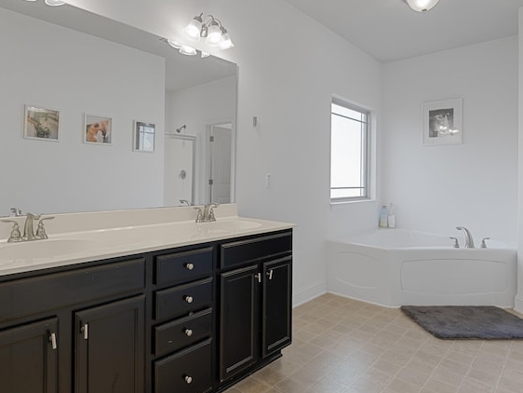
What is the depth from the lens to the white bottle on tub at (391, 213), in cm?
450.4
